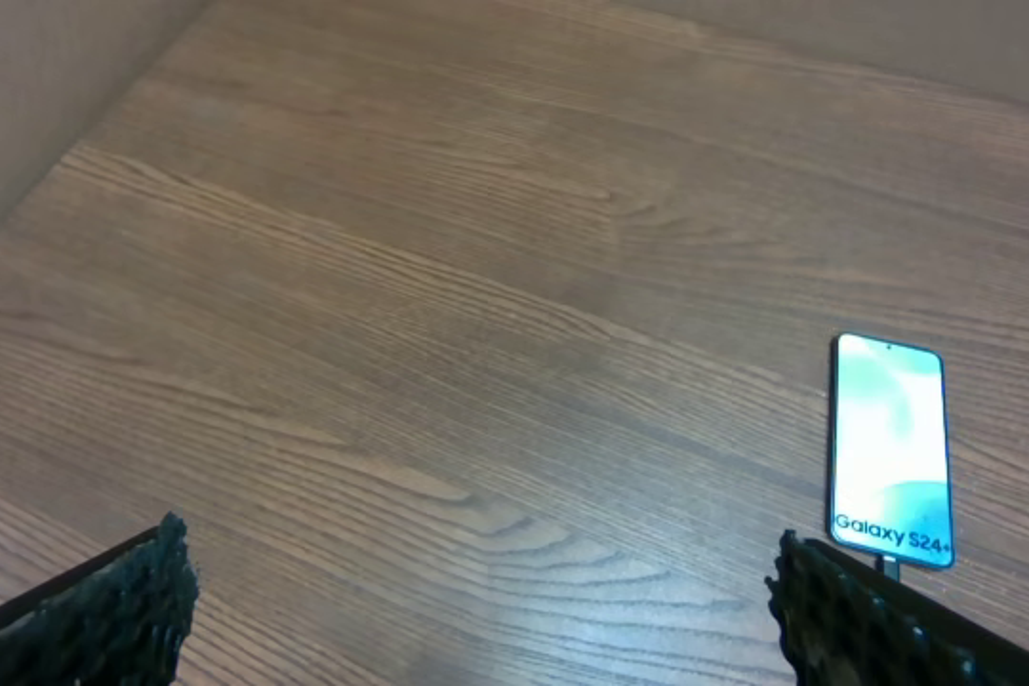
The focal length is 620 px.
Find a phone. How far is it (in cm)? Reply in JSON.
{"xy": [892, 498], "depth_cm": 40.4}
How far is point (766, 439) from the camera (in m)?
0.43
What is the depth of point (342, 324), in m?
0.47
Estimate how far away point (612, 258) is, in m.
0.50
